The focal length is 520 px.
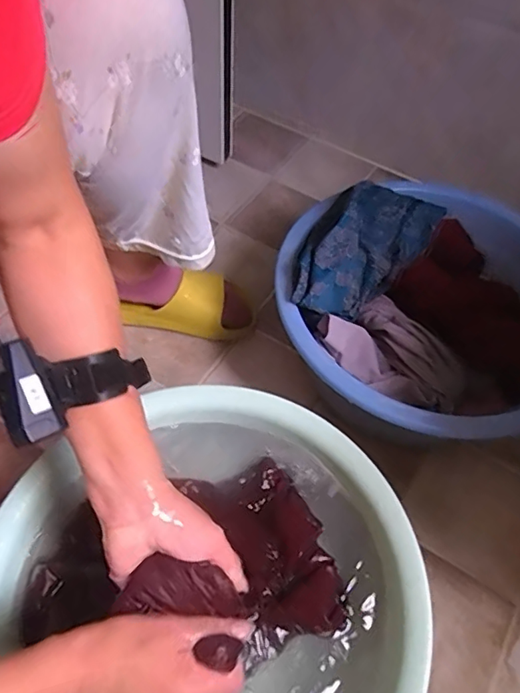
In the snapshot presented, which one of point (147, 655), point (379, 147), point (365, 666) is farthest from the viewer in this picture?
point (379, 147)

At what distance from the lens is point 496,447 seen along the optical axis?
669 mm

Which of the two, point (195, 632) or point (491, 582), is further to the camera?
point (491, 582)

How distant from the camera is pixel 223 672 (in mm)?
365

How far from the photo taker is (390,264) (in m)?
0.613

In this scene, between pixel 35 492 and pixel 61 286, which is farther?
pixel 35 492

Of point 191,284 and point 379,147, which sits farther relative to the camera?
point 379,147

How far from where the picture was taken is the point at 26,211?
350 millimetres

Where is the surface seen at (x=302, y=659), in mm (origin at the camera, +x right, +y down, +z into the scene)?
(38, 274, 459)

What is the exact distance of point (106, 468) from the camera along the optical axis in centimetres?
37.8

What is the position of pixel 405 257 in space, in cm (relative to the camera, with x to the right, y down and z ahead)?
(17.1, -10.5, 61.8)

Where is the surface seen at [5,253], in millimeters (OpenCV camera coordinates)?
(-180, -66, 370)

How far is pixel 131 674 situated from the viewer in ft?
1.133

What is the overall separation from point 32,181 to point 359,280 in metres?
0.372

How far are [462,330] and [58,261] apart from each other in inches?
17.26

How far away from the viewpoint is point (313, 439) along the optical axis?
541 mm

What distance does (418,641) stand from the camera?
428mm

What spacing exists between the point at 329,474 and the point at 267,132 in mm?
713

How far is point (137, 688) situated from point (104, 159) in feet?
1.224

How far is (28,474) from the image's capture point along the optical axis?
0.490m

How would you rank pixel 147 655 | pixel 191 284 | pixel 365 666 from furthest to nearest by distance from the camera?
1. pixel 191 284
2. pixel 365 666
3. pixel 147 655

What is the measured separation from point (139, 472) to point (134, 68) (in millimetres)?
276

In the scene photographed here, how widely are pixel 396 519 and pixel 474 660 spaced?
0.635ft
